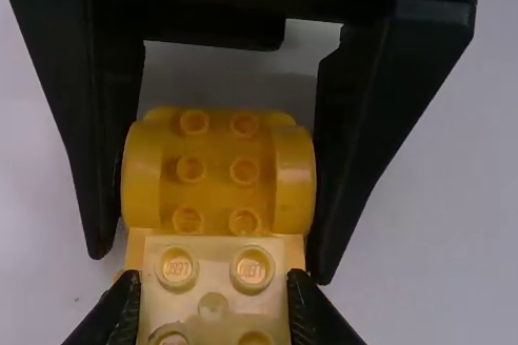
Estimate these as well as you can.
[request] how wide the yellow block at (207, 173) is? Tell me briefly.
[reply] My estimate is 3.2 cm.
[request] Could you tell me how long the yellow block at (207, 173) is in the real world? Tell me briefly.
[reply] 4.7 cm.
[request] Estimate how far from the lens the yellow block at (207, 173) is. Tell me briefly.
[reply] Roughly 10.2 cm.
